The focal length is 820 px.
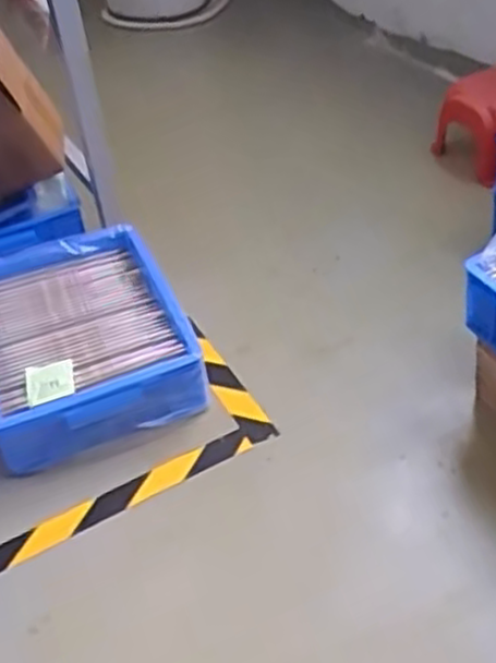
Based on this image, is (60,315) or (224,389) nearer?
(224,389)

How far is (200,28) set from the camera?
2684mm

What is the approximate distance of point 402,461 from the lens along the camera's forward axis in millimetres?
1155

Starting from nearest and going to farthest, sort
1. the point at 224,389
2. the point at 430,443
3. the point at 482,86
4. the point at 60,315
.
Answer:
1. the point at 430,443
2. the point at 224,389
3. the point at 60,315
4. the point at 482,86

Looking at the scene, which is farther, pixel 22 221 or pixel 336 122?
pixel 336 122

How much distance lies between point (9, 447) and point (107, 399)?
14.8 centimetres

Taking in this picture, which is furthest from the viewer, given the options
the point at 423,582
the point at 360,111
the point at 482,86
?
the point at 360,111

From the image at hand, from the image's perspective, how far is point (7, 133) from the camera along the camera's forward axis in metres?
1.530

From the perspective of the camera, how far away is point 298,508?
1.135 m

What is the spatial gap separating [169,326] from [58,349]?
0.619ft

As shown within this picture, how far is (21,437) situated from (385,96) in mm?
1351

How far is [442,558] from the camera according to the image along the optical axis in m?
1.052

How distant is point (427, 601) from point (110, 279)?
781 mm

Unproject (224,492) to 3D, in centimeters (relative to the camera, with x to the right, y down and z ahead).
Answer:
(-3.3, 22.6, 117.4)

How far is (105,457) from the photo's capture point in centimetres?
123.0

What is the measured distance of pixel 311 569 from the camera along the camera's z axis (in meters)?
1.074

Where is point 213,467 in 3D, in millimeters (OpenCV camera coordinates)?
(-50, 196, 1204)

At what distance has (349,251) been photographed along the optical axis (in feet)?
5.985

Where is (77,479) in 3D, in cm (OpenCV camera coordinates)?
(-24.2, 21.0, 120.3)

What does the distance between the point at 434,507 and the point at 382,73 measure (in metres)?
1.378

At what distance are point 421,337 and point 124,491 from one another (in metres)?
0.556

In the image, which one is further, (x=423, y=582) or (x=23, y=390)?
(x=23, y=390)

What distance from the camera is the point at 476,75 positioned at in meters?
1.738
